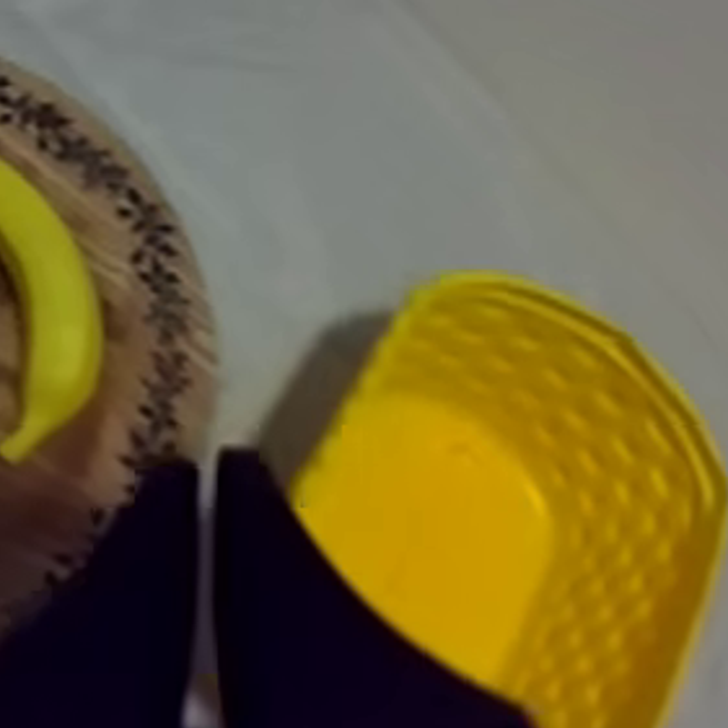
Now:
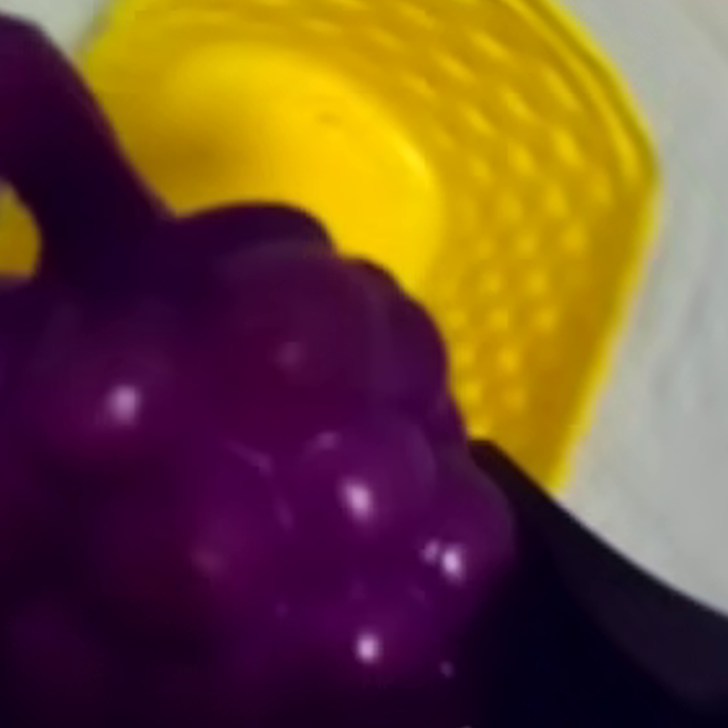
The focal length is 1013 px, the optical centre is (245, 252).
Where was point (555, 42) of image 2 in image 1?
[659, 401]
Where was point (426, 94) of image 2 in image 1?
[549, 441]
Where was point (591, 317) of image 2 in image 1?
[678, 602]
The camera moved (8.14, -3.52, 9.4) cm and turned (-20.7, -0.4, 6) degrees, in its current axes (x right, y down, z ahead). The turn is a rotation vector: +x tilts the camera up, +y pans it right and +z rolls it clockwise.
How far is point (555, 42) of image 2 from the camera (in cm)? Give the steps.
Same point in image 1: (659, 401)
Lens distortion: too large to triangulate
Depth ≈ 30.9 cm
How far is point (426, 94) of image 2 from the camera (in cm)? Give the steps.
Same point in image 1: (549, 441)
Lens distortion: too large to triangulate
Depth ≈ 36.6 cm
